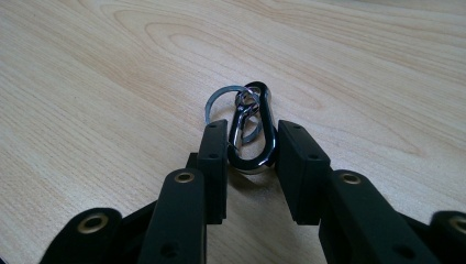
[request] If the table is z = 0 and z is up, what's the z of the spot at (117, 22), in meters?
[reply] 0.000 meters.
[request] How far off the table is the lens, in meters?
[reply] 0.105 meters.
